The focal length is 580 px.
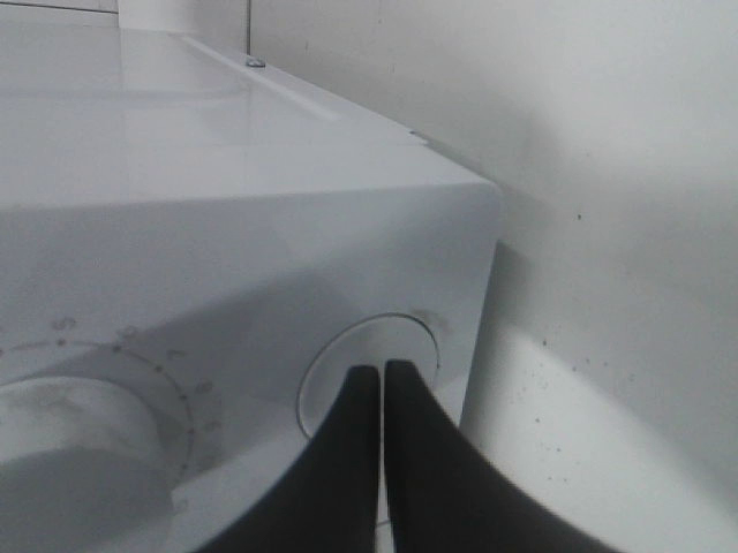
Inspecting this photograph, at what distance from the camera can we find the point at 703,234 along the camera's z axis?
10.7cm

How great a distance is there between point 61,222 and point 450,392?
0.09 metres

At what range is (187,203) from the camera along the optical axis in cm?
9.3

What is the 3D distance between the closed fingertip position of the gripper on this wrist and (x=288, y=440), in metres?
0.02

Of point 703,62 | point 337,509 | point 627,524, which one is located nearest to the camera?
point 337,509

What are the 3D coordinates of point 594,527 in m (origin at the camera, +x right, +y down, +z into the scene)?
(0.052, 0.063, 0.135)

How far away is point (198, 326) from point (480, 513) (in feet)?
0.19

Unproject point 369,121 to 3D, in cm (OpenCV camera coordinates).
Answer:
(0.0, -3.8, 16.6)

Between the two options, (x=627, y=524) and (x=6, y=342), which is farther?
(x=627, y=524)

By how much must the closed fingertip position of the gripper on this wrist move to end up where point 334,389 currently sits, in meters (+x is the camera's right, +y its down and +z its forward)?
(-0.008, -0.003, 0.002)

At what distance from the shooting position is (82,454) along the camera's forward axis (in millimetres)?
83

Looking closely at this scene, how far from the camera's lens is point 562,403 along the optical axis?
14.1 centimetres

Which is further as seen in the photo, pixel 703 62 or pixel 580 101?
pixel 580 101

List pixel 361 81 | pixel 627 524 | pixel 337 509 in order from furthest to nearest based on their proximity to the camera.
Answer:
pixel 361 81 > pixel 627 524 > pixel 337 509

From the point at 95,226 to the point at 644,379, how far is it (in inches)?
4.23

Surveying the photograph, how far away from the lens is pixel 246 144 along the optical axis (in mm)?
125

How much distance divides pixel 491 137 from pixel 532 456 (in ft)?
0.28

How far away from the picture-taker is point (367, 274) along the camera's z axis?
0.12 meters

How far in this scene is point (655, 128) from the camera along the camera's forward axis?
11.3 cm

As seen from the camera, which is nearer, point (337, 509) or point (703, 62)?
point (337, 509)

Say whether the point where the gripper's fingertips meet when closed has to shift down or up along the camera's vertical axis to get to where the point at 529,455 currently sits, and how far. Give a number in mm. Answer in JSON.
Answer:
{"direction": "down", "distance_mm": 21}

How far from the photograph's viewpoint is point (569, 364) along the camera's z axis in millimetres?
137

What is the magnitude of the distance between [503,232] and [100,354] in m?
0.10

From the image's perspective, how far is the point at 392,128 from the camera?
0.16 m

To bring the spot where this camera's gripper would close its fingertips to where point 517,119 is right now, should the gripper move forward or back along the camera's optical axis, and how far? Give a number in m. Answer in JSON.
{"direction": "forward", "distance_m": 0.025}

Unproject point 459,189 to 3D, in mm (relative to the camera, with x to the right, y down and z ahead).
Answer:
(19, -14, 120)

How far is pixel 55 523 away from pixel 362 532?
2.00 inches
